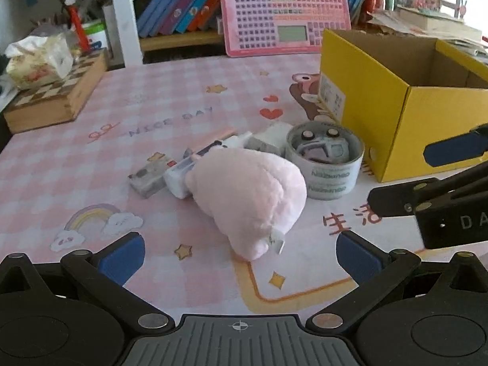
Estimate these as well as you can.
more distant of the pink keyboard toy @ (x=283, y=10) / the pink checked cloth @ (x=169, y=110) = The pink keyboard toy.
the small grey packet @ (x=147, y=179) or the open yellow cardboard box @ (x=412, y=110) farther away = The small grey packet.
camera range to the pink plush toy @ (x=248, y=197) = 212 mm.
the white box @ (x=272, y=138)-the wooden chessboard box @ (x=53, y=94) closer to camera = The white box.
